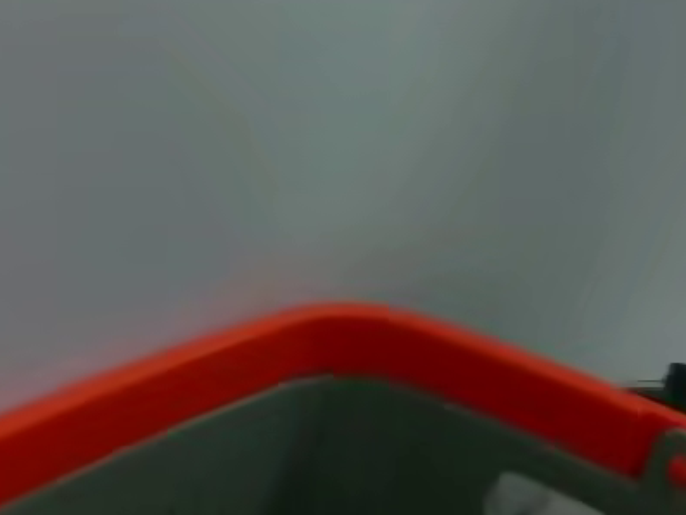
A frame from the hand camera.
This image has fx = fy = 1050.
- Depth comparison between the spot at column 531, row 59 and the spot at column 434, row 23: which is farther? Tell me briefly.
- The spot at column 531, row 59 lies farther out.
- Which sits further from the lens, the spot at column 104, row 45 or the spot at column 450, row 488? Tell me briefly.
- The spot at column 450, row 488, it's more distant.
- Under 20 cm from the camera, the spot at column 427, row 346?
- No
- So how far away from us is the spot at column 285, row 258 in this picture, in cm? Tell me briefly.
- I'd say 36.3 cm.
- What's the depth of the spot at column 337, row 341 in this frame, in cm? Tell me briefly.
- 36.4 cm.
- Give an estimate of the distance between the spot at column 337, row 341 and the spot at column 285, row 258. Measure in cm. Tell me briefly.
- I'd say 3.4 cm.
